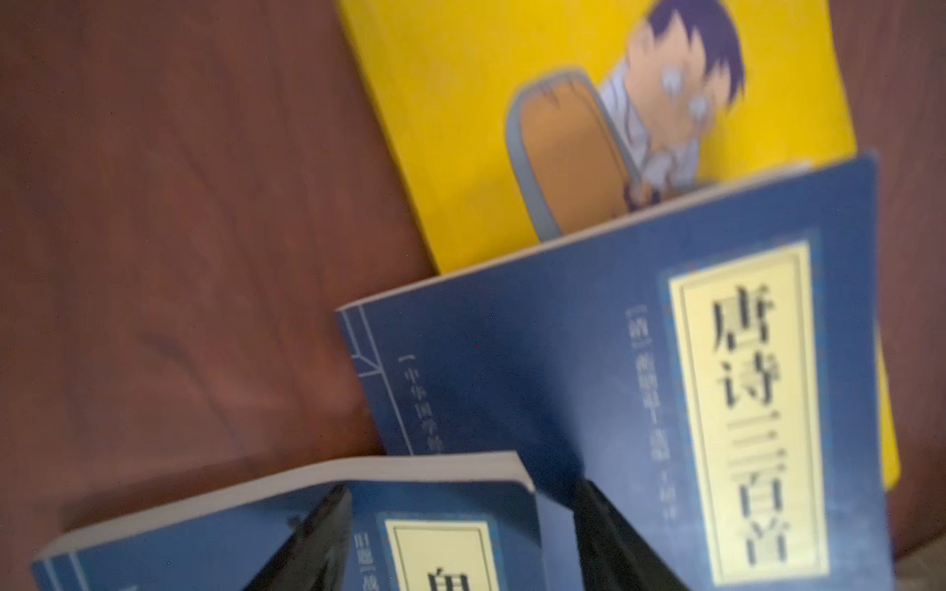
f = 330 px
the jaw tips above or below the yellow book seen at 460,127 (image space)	below
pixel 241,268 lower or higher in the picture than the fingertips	higher
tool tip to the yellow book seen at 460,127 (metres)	0.097
